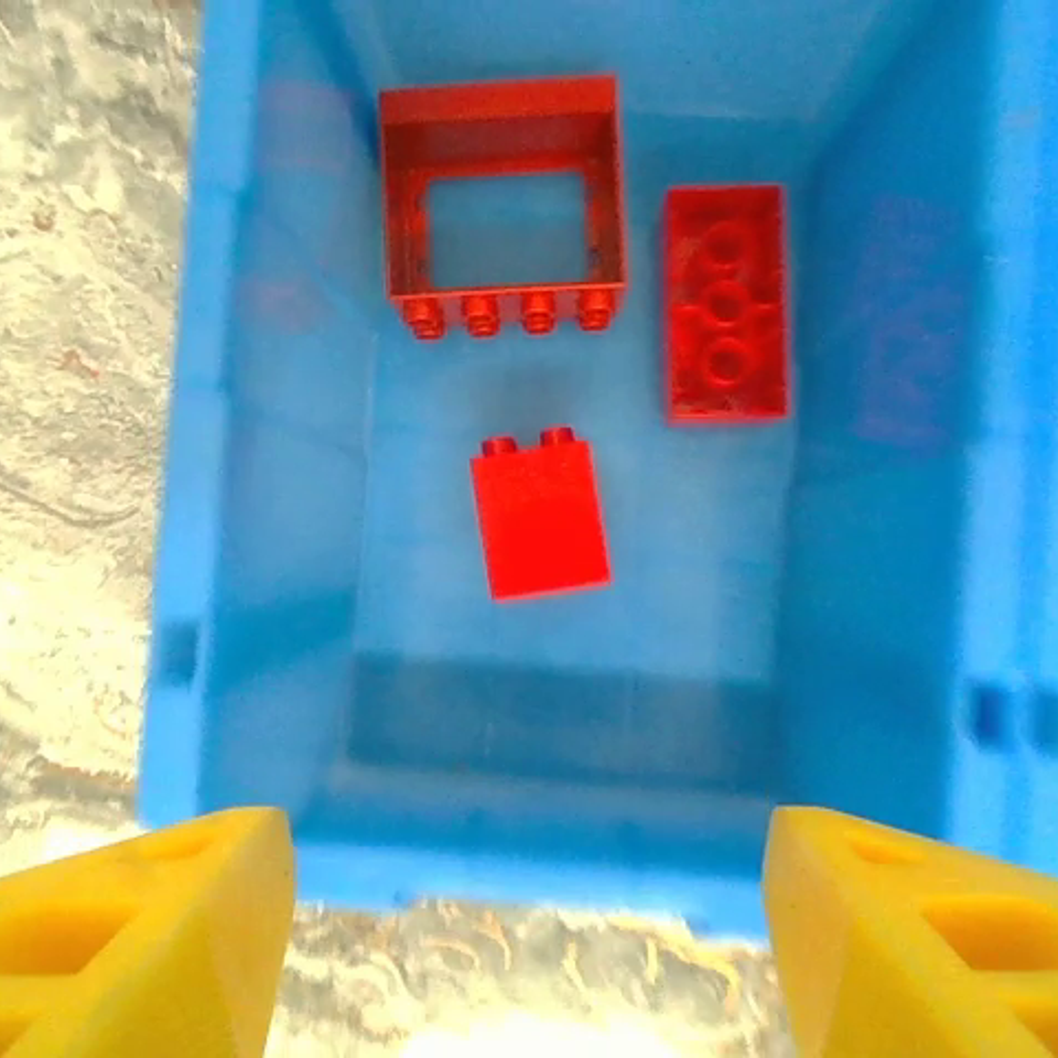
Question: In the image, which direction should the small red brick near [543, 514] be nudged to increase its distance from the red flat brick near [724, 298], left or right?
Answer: Left.

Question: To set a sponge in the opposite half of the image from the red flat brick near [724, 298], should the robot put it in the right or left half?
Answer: Left.

